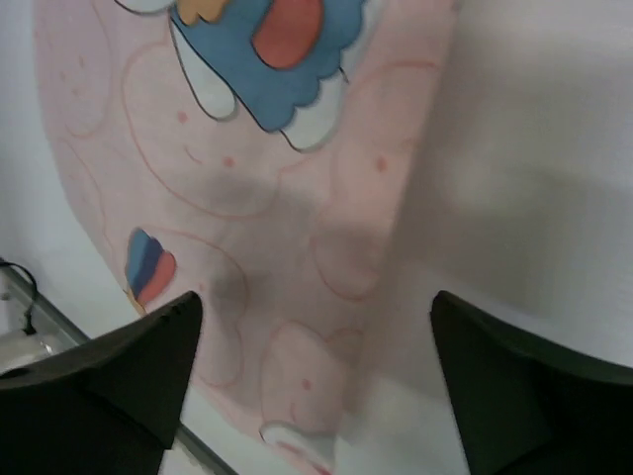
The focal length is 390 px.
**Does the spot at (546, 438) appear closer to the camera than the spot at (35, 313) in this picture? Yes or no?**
yes

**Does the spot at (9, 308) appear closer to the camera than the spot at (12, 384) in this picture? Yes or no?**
no

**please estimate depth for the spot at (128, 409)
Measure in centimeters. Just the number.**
8.5

